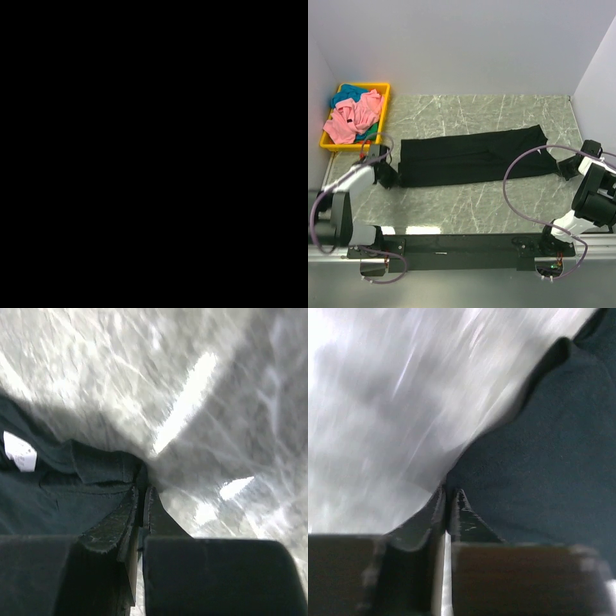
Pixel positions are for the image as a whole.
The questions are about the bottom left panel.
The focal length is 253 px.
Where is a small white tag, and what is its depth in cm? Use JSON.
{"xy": [20, 450], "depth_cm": 19.3}
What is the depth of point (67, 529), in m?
0.222
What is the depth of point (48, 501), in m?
0.204
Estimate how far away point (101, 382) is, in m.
0.127
